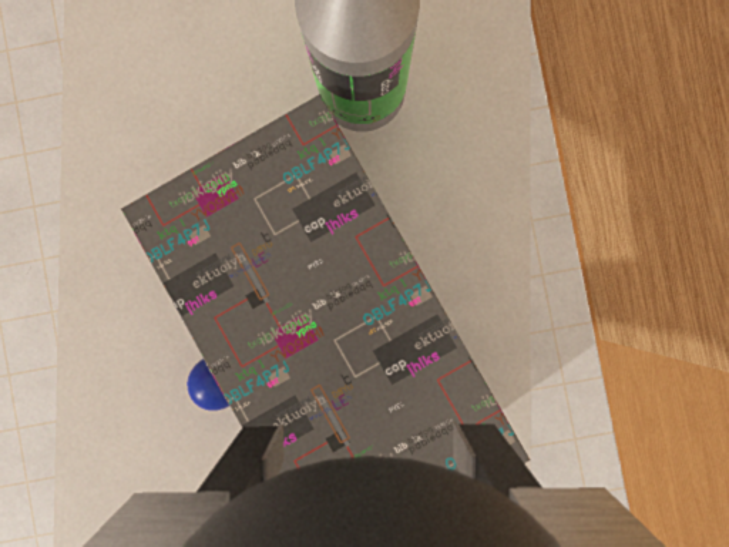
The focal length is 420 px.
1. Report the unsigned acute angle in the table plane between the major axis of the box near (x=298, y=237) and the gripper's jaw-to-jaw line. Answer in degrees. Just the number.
61
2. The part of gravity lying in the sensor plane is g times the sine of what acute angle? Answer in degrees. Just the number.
2
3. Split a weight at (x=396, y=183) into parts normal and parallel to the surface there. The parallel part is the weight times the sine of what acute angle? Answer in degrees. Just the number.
0
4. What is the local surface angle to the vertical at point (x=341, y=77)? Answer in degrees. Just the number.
0
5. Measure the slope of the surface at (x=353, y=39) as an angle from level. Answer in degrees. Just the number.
56
